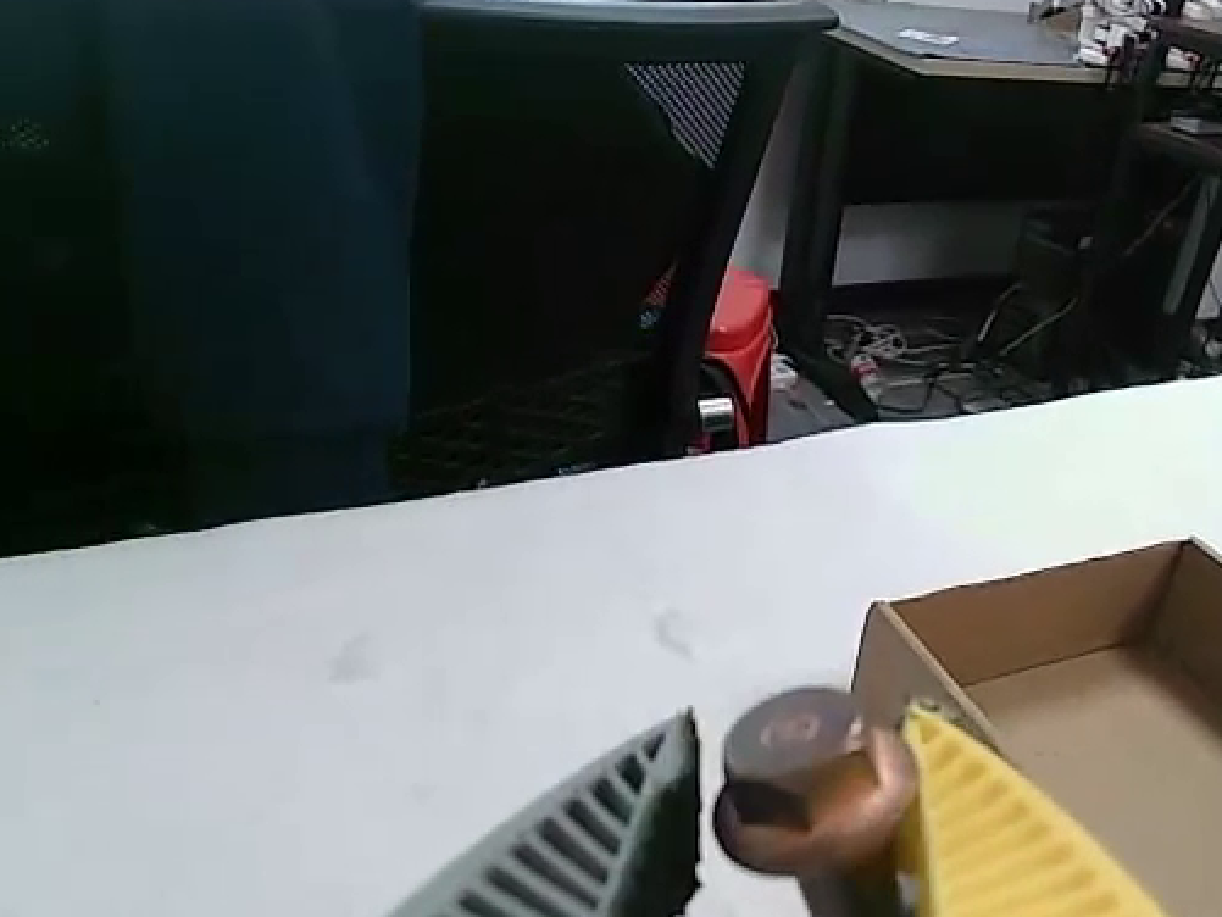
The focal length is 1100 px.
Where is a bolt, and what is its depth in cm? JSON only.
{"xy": [818, 784], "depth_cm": 11.0}
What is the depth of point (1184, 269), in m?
2.50
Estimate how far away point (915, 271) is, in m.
3.00
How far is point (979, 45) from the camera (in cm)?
239.0
